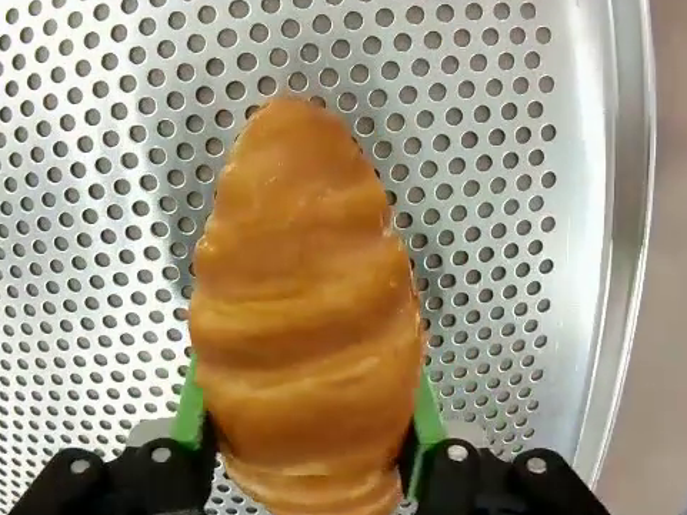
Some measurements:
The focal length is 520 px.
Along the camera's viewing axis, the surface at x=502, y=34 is 12.8 cm out.
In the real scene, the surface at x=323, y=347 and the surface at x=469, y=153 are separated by 7.0 cm, point to point.
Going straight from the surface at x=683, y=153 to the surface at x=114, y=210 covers 18.3 cm.
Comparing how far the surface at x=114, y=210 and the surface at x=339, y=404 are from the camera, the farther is the surface at x=114, y=210.
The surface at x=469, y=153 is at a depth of 14.0 cm.
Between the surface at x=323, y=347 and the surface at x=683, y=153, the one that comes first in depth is the surface at x=323, y=347.
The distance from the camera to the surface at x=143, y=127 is 13.2 cm.
